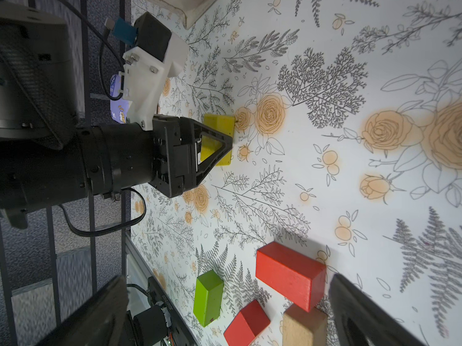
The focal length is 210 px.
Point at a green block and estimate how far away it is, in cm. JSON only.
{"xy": [208, 283], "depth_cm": 29.9}
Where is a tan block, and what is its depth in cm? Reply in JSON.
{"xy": [303, 326], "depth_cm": 18.0}
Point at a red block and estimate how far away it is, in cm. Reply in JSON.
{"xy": [287, 270], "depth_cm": 18.7}
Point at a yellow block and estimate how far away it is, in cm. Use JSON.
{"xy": [221, 123], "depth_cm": 25.3}
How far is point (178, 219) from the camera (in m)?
0.397
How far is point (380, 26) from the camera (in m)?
0.149
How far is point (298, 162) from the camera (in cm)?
20.4
